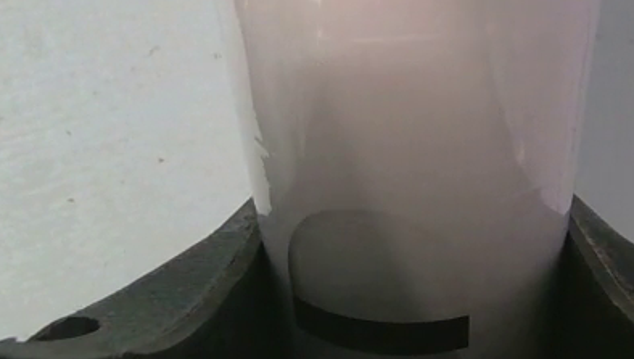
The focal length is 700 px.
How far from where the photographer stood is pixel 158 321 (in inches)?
3.26

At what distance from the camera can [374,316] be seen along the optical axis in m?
0.10

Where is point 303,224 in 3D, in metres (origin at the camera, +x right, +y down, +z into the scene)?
(-0.001, 0.006, 0.096)

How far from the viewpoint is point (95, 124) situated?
0.26 m

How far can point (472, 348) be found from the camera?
100 millimetres

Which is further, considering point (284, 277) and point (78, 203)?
point (78, 203)

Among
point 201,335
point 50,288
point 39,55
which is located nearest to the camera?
point 201,335

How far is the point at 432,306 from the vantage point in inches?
3.76

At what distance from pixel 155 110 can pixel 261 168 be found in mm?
169

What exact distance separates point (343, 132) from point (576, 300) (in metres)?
0.04

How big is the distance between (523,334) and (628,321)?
12 mm

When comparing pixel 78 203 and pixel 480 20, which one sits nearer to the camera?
pixel 480 20

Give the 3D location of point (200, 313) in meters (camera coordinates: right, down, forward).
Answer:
(-0.013, 0.015, 0.084)

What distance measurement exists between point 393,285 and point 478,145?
0.075 feet

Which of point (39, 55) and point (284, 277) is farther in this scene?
point (39, 55)

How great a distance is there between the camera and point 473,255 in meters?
0.09

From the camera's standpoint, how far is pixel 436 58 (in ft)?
0.26

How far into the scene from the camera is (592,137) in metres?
0.28

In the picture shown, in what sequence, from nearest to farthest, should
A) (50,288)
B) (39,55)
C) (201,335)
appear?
(201,335), (39,55), (50,288)

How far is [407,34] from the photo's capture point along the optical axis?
77 millimetres

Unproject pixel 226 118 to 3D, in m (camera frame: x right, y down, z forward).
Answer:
(-0.032, -0.023, 0.262)

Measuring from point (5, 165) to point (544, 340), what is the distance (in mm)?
228

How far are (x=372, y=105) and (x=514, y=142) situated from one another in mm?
21
